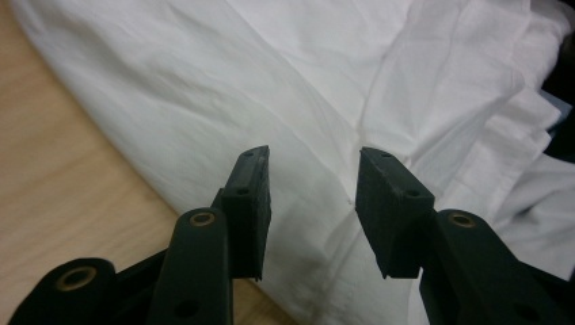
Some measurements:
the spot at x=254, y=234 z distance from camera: 7.8 centimeters
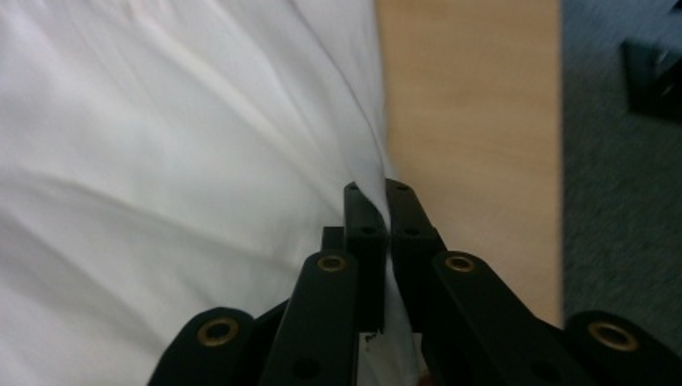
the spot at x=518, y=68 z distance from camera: 17.8 centimeters
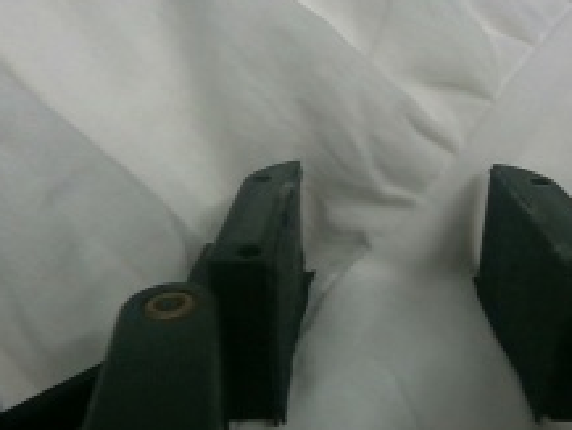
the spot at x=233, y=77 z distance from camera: 12.2 centimeters
